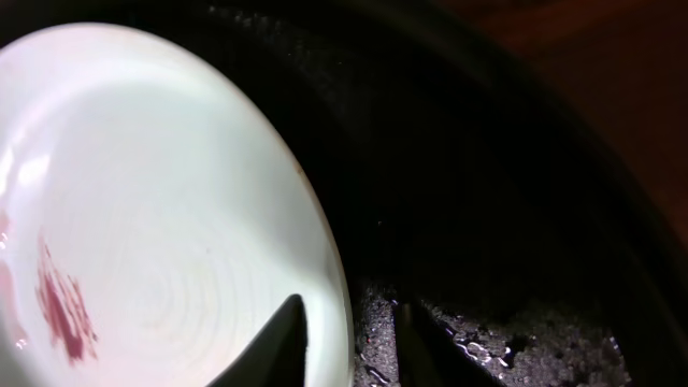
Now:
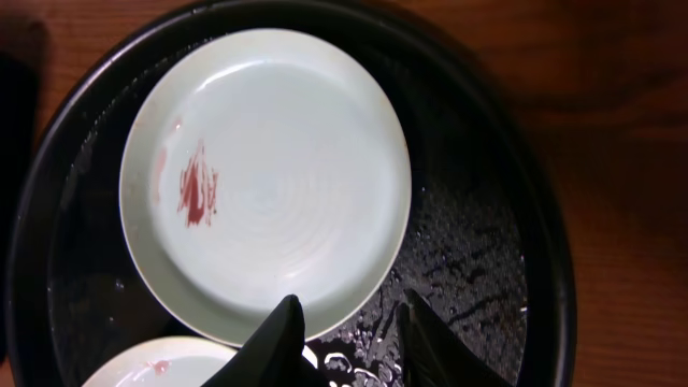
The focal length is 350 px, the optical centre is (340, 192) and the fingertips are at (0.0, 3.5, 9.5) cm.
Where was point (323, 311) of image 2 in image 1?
out of view
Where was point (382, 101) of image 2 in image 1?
[231, 89]
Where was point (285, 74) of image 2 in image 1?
[104, 100]
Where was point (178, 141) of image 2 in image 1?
[17, 249]
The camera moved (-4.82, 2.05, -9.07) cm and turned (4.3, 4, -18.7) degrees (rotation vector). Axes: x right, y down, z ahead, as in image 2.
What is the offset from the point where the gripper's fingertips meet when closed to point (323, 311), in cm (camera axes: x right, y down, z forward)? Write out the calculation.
Match in image 1: out of view, so can't triangulate
Depth by eye ≈ 20.0 cm
Right of the camera = (x − centre x) × depth / focal length = (323 − 340) × 20.0 / 350 = -1.0 cm
Down from the camera = (y − centre y) × depth / focal length = (311 − 192) × 20.0 / 350 = 6.8 cm
Offset = (right, down, depth) − fingertips = (-1.0, 6.8, 20.0) − (0.0, 3.5, 9.5) = (-1.0, 3.3, 10.5) cm
Between the fingers? no
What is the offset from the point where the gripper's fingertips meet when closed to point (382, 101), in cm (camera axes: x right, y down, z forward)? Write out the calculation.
Match in image 1: (231, 89)
Lens distortion: small
Without the rotation = (231, 89) rotated by (-4.3, -4, 18.7) degrees = (242, 82)
Shift in x = 242 − 382 = -140 px
Pixels from centre = 242 − 340 = -98 px
Depth = (focal length × move right − pixels from centre × move ahead) / shift = (350 × (-4.82) − (-98) × (-9.07)) / (-140) = (-1687 − 888.86) / (-140) = -2575.86 / (-140) = 18.4 cm
Right of the camera = (x − centre x) × depth / focal length = (382 − 340) × 18.4 / 350 = 2.2 cm
Down from the camera = (y − centre y) × depth / focal length = (101 − 192) × 18.4 / 350 = -4.8 cm
Offset = (right, down, depth) − fingertips = (2.2, -4.8, 18.4) − (0.0, 3.5, 9.5) = (2.2, -8.3, 8.9) cm
Between the fingers? no
